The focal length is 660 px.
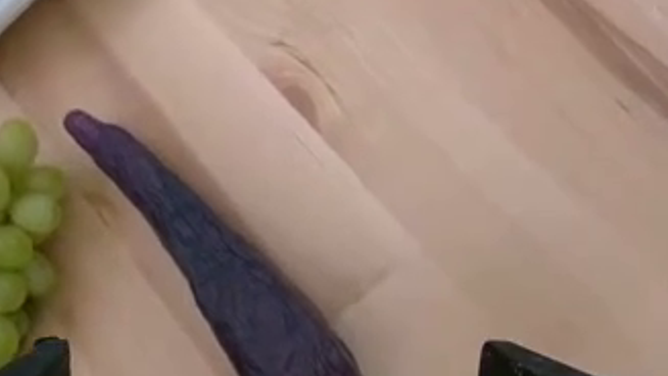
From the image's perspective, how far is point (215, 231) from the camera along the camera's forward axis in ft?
0.78

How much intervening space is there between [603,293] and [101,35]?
0.733 feet

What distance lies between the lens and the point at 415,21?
0.845ft

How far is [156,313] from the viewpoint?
26.5 cm

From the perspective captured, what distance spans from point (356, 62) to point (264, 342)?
0.11 metres

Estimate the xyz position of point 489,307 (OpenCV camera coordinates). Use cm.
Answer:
(5.3, 4.2, 23.8)

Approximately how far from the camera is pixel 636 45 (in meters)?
0.24

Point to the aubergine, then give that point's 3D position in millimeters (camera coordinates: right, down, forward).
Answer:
(223, 280), at (-39, 32, 227)

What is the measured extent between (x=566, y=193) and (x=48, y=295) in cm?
21.3

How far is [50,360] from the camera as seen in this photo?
88 mm

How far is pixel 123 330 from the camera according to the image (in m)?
0.27

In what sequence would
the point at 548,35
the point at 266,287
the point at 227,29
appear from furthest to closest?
the point at 227,29, the point at 548,35, the point at 266,287

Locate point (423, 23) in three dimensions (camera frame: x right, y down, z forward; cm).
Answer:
(3.1, -5.9, 25.7)

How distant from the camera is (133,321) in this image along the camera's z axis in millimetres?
267

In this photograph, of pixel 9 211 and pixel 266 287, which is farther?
pixel 9 211

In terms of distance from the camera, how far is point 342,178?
25.6cm

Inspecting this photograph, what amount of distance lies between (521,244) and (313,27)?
4.42 inches
